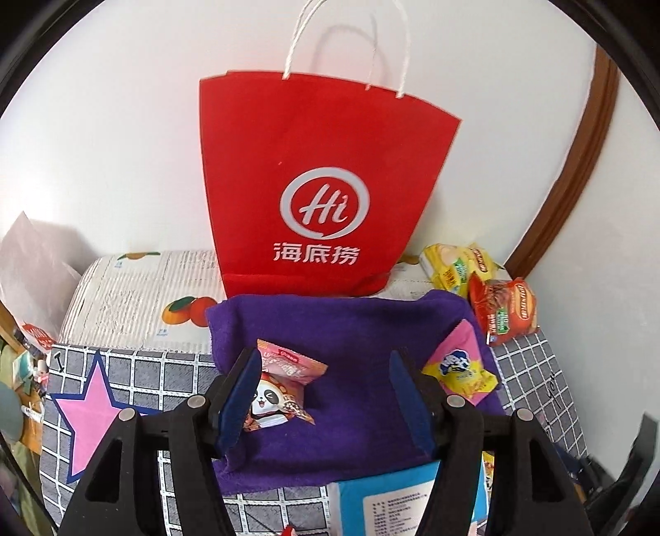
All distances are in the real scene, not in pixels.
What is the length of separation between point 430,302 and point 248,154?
0.301m

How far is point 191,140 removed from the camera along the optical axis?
251mm

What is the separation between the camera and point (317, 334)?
0.309 meters

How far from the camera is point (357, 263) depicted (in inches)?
11.91

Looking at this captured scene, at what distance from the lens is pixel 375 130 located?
178mm

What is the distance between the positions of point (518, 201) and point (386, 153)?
0.443 meters

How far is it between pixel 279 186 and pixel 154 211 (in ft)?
0.800

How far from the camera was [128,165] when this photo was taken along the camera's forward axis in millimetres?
243

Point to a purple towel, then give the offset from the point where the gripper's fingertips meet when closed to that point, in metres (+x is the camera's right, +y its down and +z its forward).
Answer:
(355, 396), offset (0.034, 0.091, 0.138)

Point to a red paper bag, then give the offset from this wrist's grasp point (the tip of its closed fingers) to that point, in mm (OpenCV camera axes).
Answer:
[314, 186], offset (-10, -124, 83)

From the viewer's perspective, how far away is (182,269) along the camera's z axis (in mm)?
348

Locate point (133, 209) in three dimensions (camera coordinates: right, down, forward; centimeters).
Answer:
(-29.9, -11.9, 29.6)

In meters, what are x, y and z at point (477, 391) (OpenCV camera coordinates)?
(0.193, 0.133, 0.260)

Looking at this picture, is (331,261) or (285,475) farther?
(331,261)

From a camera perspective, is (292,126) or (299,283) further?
(299,283)

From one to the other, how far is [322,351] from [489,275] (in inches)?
13.43

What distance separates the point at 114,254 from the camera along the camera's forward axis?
13.15 inches

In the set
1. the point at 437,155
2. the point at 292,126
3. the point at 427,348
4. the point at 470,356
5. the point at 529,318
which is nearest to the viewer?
the point at 292,126

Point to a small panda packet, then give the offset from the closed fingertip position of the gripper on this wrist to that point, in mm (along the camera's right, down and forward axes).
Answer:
(279, 392), offset (-42, 61, 81)

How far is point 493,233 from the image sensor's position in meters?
0.484
